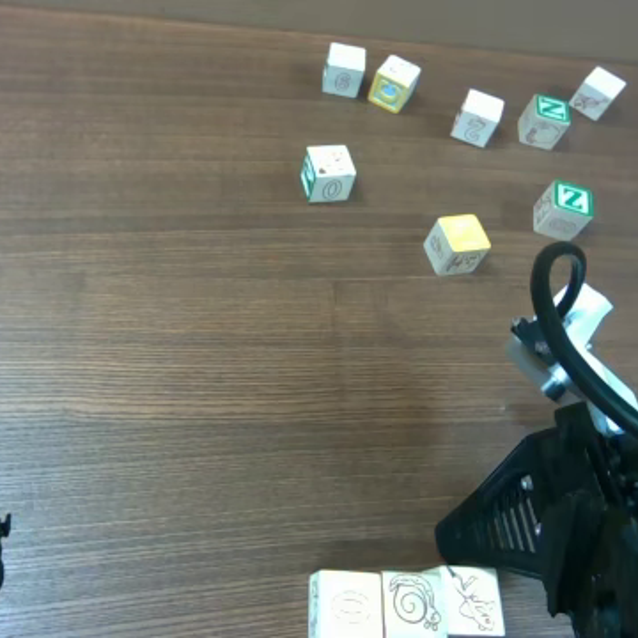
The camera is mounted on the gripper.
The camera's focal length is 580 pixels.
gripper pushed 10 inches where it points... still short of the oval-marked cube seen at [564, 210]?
yep

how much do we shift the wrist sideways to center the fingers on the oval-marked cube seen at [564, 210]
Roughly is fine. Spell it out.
right by eight inches

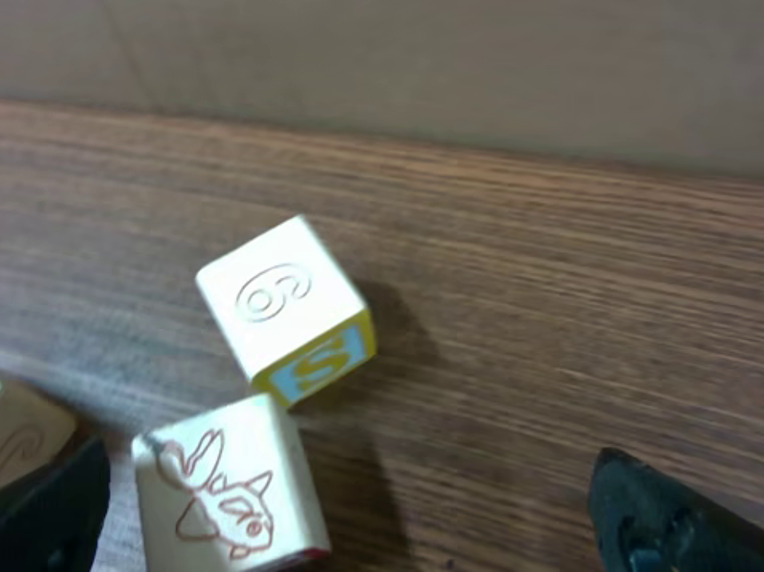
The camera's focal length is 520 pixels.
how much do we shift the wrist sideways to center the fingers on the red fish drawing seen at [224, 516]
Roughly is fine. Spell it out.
left by one inch

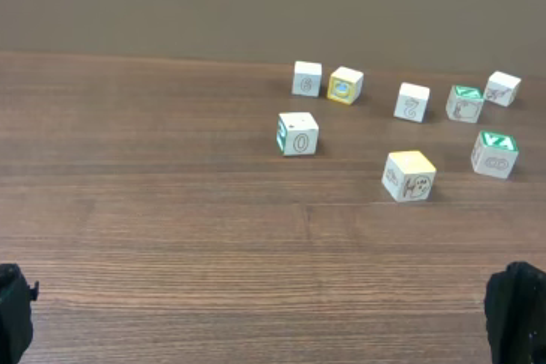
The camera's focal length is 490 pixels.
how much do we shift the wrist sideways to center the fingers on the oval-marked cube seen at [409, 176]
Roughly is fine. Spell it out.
right by five inches

